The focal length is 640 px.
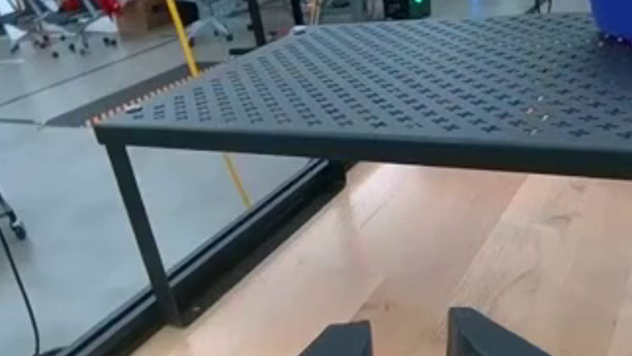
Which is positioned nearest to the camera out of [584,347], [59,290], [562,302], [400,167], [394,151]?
[394,151]

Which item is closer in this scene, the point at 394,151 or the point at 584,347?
the point at 394,151

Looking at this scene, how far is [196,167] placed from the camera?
2.43 meters

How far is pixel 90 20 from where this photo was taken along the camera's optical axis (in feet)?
13.35

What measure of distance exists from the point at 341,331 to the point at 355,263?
33.7 cm

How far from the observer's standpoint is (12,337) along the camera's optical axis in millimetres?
1856

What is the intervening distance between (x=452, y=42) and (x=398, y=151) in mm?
148

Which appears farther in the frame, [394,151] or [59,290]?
[59,290]

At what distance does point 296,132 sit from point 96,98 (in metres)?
3.29

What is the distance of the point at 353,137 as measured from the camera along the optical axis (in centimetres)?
26.0

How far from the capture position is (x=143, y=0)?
404.1 centimetres

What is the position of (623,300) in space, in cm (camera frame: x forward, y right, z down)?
(34.0, 17.0, 6.8)

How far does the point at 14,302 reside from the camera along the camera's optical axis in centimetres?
204.3

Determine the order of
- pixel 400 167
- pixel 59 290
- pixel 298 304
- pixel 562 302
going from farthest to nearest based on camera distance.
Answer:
pixel 59 290
pixel 400 167
pixel 298 304
pixel 562 302

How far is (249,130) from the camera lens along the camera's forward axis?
29.0cm

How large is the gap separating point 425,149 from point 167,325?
23.5 centimetres

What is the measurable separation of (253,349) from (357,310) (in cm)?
6.6

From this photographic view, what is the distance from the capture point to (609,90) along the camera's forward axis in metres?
0.25

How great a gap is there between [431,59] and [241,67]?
125 millimetres

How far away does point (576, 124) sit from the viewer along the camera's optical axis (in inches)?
9.06

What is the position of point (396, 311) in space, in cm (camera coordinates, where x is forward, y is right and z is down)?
(37.0, 4.8, 8.0)

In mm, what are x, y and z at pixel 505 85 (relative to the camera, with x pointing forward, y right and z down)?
(285, 86, -42)

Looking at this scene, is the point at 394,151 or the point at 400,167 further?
the point at 400,167
